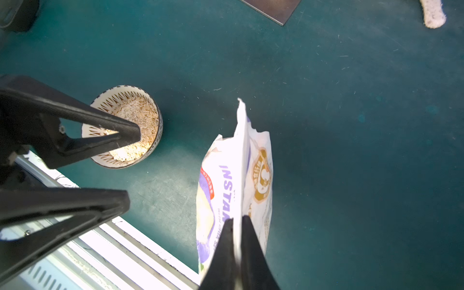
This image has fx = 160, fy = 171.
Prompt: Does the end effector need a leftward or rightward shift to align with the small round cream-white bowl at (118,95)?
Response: left

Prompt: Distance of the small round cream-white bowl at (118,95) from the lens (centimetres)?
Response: 25.6cm

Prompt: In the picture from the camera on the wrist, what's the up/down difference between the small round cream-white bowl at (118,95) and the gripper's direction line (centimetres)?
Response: 3.0cm up

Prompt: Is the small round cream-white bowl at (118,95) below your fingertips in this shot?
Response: no

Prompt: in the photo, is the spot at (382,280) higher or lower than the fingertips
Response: lower

